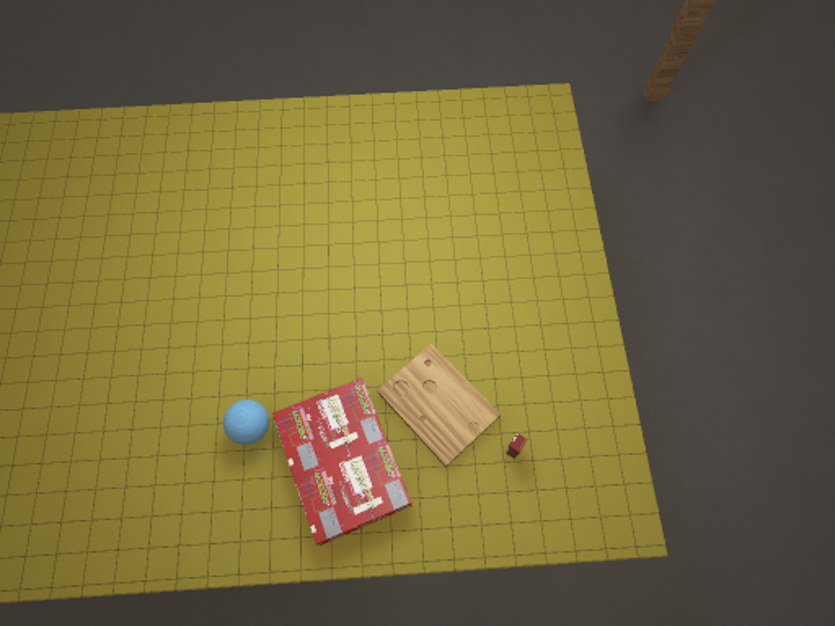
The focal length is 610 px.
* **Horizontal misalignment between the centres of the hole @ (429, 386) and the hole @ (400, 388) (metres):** 0.045
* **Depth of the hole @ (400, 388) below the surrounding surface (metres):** 0.006
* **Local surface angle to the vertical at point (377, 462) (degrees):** 90
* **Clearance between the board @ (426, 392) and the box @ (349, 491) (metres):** 0.015
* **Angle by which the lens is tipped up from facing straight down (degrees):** 23
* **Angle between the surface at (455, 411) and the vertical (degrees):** 90
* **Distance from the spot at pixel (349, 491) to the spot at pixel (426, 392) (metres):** 0.194
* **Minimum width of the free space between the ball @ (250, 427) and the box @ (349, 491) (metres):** 0.008
